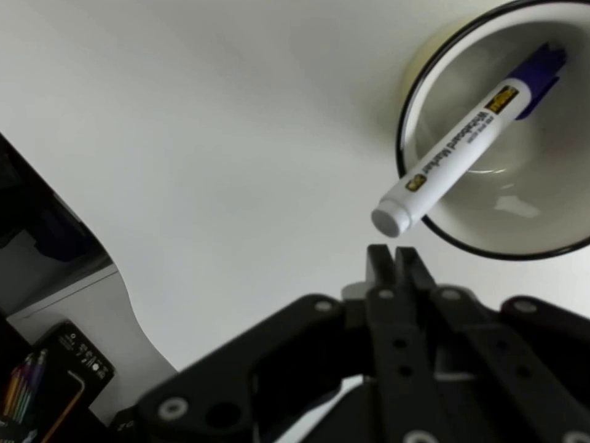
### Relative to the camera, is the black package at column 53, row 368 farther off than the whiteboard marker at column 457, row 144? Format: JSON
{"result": true}

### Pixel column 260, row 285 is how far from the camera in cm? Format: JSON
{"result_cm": 31.0}

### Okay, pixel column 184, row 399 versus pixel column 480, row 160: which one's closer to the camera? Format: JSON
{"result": "pixel column 184, row 399"}

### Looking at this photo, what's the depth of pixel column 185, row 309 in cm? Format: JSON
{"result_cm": 32.8}

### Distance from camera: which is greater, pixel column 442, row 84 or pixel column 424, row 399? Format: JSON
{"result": "pixel column 442, row 84"}

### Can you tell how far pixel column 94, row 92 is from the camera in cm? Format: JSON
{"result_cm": 26.8}

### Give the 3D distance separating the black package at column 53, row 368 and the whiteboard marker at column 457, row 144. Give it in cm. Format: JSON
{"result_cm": 56.0}

